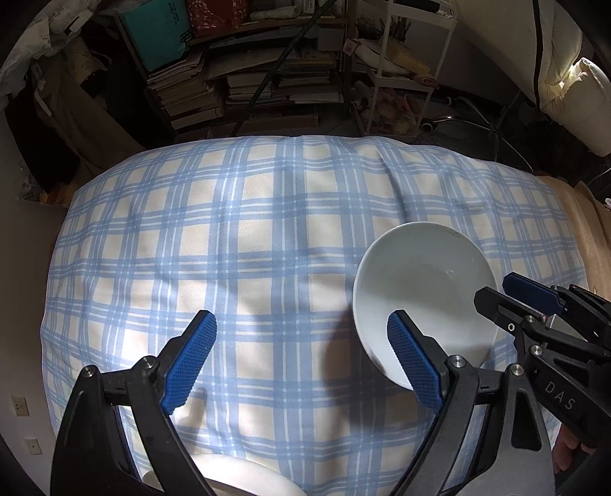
### What distance separates the blue checked cloth @ (248, 248) from the plain white bowl @ (424, 290)?
14.3 centimetres

### Could you tell me how far apart pixel (212, 166) and pixel (398, 435) really are?
31.0 centimetres

### how much farther is pixel (427, 174) compared to pixel (218, 408)
7.3 centimetres

### Distance of the plain white bowl @ (424, 290) from the lens?
15.8 centimetres

